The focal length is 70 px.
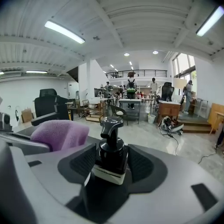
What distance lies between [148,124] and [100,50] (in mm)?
3439

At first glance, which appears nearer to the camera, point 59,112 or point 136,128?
point 59,112

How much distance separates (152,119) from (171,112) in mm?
632

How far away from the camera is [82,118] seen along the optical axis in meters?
2.68

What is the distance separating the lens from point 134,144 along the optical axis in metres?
1.25

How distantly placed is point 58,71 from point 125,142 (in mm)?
5655

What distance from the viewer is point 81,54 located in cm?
235.0

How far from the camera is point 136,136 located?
148.1 cm

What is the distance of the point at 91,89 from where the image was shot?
9.376ft

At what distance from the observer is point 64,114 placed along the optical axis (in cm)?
24.6

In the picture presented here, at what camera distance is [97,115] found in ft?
8.56

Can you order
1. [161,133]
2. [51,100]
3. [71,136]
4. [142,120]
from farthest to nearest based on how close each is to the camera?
[142,120], [161,133], [51,100], [71,136]

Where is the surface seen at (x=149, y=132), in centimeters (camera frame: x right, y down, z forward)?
(99.6, 54.5, 156.8)

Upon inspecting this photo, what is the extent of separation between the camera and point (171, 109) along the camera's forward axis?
158.9cm

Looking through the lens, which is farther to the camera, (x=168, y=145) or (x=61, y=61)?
(x=61, y=61)

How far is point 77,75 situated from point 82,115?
3282mm

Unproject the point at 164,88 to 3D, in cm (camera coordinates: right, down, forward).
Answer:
(187.2, -84.7, 192.3)
